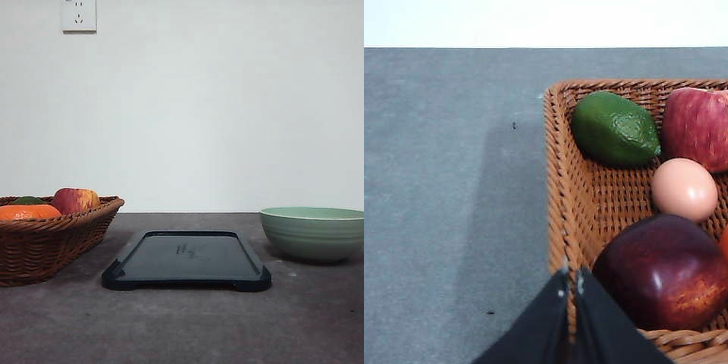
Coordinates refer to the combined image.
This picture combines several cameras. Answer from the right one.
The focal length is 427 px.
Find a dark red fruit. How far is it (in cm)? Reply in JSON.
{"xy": [666, 271], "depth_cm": 19.6}
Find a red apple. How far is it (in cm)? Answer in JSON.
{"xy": [706, 126], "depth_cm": 32.9}
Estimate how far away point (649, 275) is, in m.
0.20
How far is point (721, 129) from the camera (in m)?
0.33
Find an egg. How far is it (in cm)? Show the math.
Location: (685, 190)
Edge pixels: (652, 179), (716, 197)
Apparent size = √((716 − 652)² + (197 − 179)²) = 66 px
True size ≈ 4.7 cm
Distance = focal length × true size ÷ apparent size = 427 × 4.7 ÷ 66 = 30.4 cm
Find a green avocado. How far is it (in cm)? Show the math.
Location: (617, 128)
Edge pixels: (572, 112), (661, 153)
Apparent size = √((661 − 572)² + (153 − 112)²) = 98 px
True size ≈ 8.2 cm
Distance = focal length × true size ÷ apparent size = 427 × 8.2 ÷ 98 = 35.7 cm
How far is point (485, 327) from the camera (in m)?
0.25
